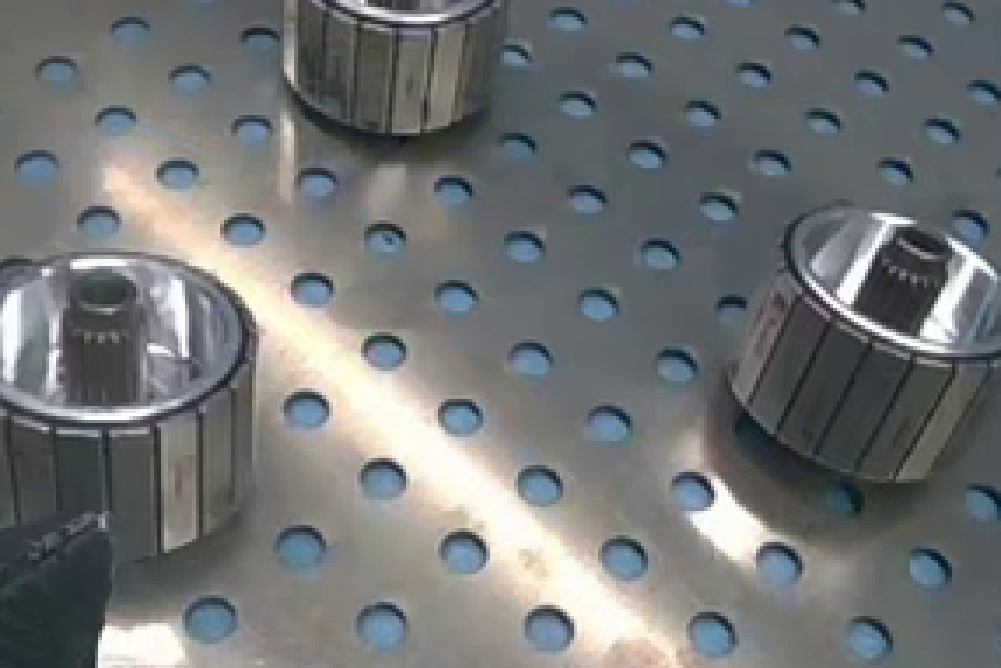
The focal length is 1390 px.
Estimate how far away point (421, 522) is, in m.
0.20
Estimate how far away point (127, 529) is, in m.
0.18
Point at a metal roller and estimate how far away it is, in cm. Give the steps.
Position in the image: (880, 330)
Endpoints: (825, 462), (930, 229)
Span in the image = √((930 − 825)² + (462 − 229)²) = 256 px
True span ≈ 3.7 cm
Distance from the camera = focal length × true span / span in the image = 1390 × 3.7 / 256 = 20.1 cm
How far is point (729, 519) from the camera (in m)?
0.21
